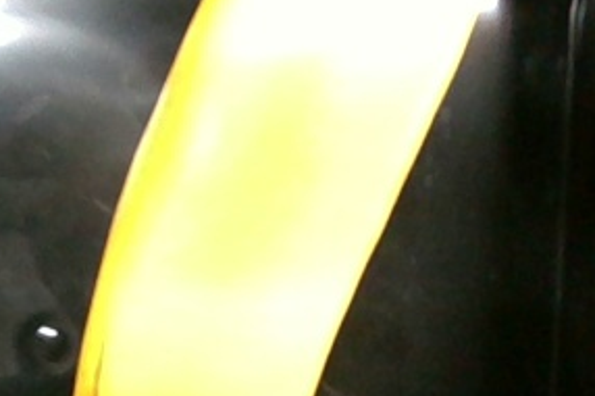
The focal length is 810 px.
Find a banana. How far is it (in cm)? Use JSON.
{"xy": [323, 44], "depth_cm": 10.2}
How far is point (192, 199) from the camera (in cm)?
10.9
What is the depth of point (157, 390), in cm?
11.5
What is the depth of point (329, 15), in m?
0.10
